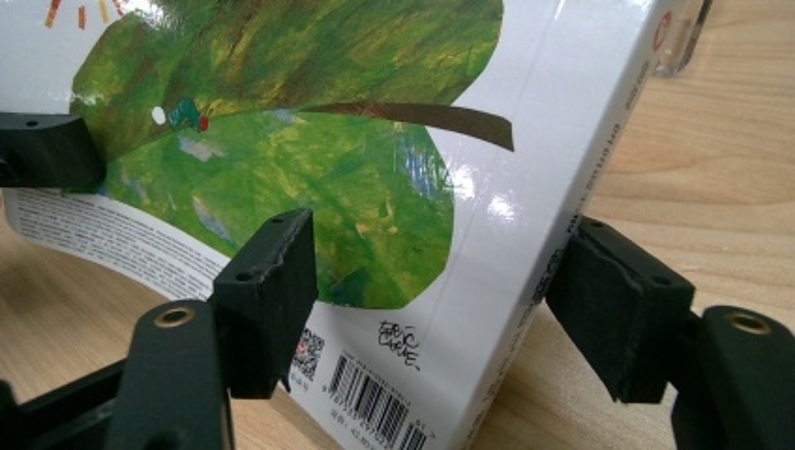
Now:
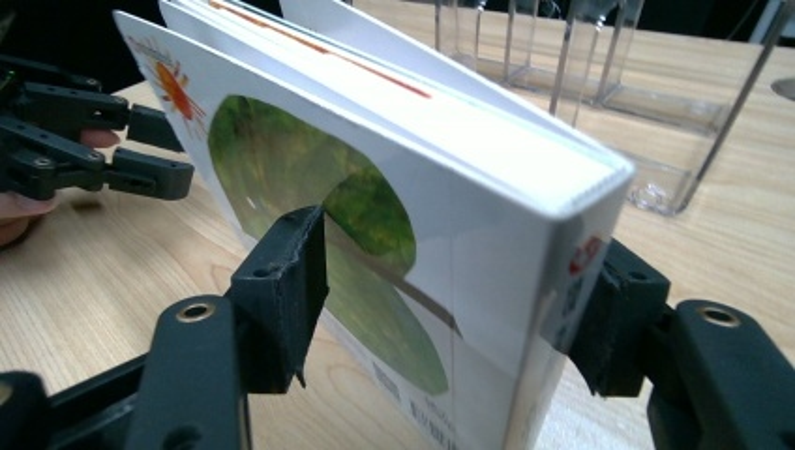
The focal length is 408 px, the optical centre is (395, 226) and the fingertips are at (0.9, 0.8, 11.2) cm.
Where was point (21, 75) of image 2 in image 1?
out of view
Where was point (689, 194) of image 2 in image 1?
[690, 46]
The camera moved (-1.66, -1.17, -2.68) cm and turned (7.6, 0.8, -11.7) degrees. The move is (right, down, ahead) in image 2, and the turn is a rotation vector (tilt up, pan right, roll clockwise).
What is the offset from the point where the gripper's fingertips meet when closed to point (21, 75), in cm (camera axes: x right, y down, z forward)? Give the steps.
In image 1: out of view, so can't triangulate
Estimated depth ≈ 23.0 cm
Right of the camera ≈ -21.3 cm
Down from the camera ≈ -8.5 cm
From the fingertips = (right, down, depth) - fingertips = (-21.3, -8.5, 23.0) - (0.9, 0.8, 11.2) = (-22.2, -9.3, 11.8) cm
Between the fingers? no
